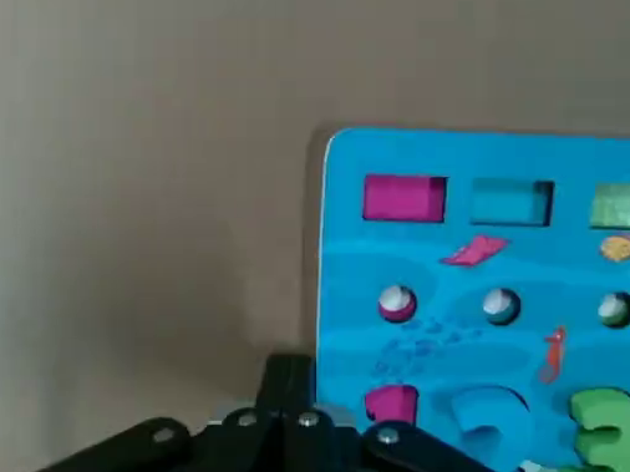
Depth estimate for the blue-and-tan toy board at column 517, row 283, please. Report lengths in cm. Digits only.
14.5
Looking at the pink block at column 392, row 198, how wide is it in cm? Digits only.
1.3
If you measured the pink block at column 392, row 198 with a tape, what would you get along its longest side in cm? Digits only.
2.4
